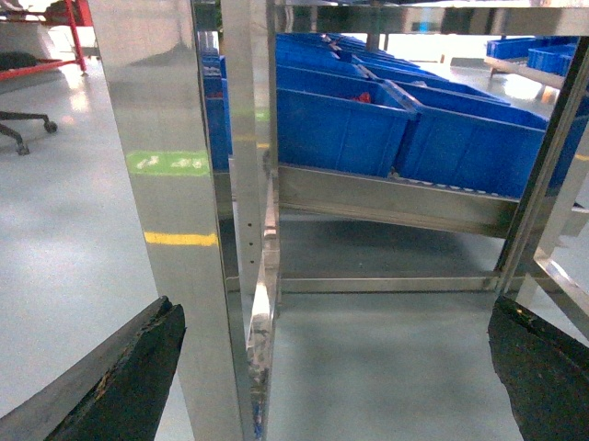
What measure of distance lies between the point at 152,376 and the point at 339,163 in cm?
79.9

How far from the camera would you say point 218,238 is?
0.588ft

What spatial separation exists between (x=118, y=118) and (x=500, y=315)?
0.511 feet

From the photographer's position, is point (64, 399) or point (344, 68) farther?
point (344, 68)

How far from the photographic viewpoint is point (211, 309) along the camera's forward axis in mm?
203

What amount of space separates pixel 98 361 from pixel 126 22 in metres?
0.121

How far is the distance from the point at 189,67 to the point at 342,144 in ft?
2.328

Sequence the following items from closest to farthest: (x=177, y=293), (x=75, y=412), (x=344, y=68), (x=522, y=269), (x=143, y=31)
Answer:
(x=75, y=412) < (x=143, y=31) < (x=177, y=293) < (x=522, y=269) < (x=344, y=68)

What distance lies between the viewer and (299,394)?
70.1cm

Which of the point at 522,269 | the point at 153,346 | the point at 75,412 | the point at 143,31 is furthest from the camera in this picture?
the point at 522,269

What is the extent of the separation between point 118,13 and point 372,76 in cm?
116.6

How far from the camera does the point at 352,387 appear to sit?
720 mm

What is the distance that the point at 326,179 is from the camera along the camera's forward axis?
0.811 m

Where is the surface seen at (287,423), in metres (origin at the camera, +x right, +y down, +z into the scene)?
(-0.028, 0.350, 0.653)

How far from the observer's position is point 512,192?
91.5cm

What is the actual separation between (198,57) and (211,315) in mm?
133

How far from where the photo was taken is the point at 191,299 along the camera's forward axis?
0.200 meters

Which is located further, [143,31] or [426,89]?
[426,89]

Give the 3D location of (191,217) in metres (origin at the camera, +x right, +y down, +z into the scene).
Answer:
(-0.052, -0.005, 0.173)

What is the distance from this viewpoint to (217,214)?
174 millimetres

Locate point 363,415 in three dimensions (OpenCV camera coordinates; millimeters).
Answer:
(110, 346, 671)

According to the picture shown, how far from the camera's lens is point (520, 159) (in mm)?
870

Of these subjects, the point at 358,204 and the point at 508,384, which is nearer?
the point at 508,384
